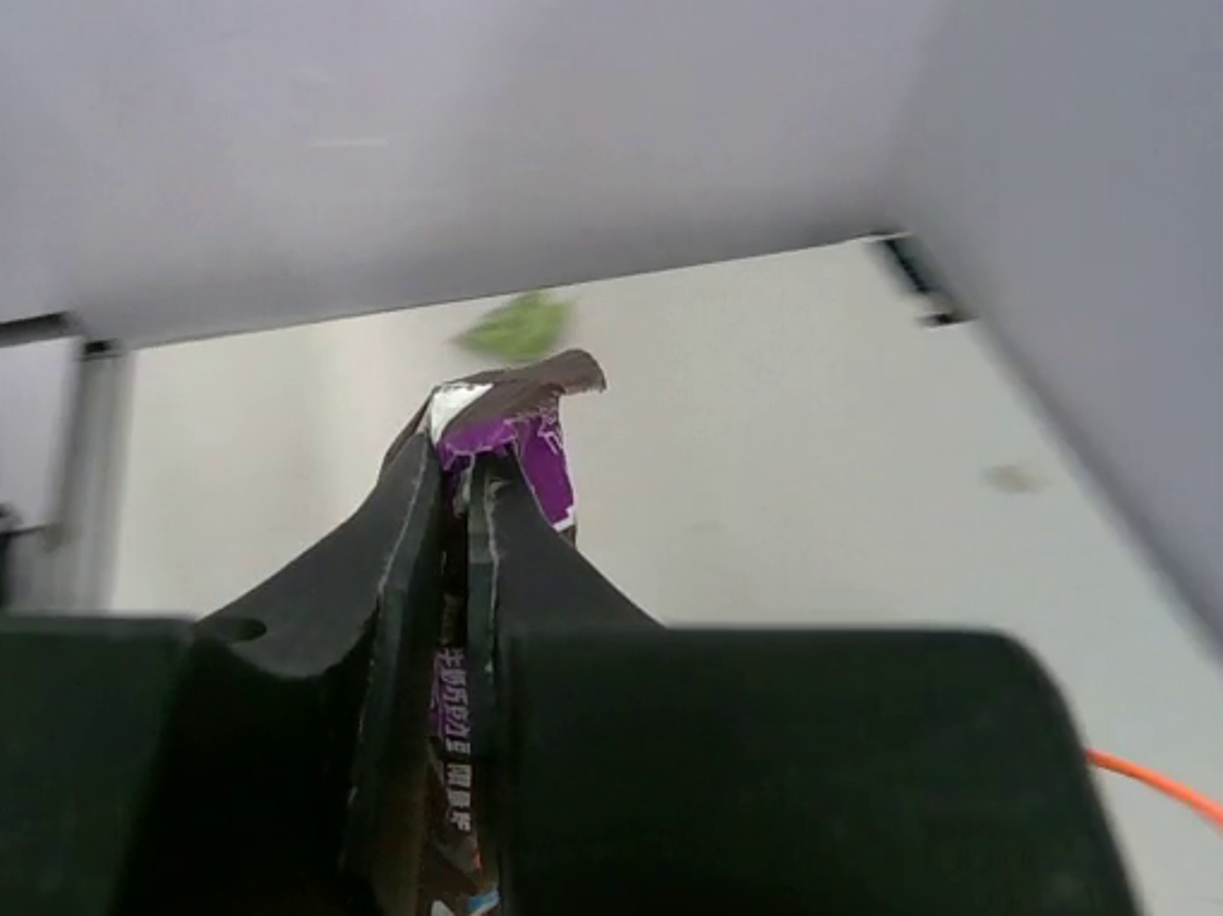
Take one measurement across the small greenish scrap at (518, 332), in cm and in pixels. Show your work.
Actual span ≈ 8.2 cm
Endpoints: (478, 353), (568, 307)
Span in the image = √((568 - 478)² + (353 - 307)²) = 101 px
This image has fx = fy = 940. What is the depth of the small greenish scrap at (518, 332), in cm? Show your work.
Depth = focal length · actual span / span in the image = 940 · 8.2 / 101 = 76.3 cm
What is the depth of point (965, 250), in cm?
81.8
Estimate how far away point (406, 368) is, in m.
0.762
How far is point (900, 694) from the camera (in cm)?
3.3
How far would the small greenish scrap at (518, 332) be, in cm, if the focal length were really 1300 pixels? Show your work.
Depth = focal length · actual span / span in the image = 1300 · 8.2 / 101 = 105.5 cm
